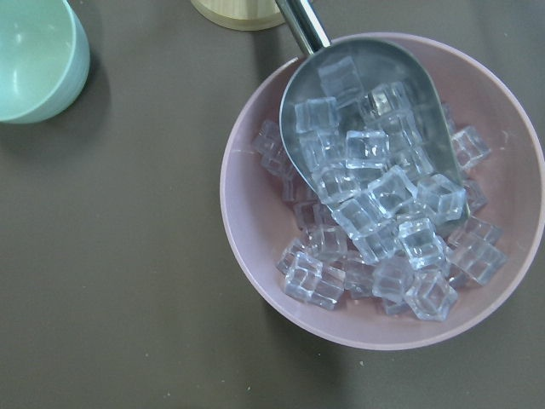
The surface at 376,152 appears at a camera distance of 26 centimeters.
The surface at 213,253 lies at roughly 36 centimeters from the camera.
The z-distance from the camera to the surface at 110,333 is 36 centimeters.
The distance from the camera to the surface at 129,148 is 38 centimeters.
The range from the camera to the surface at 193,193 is 37 centimeters.
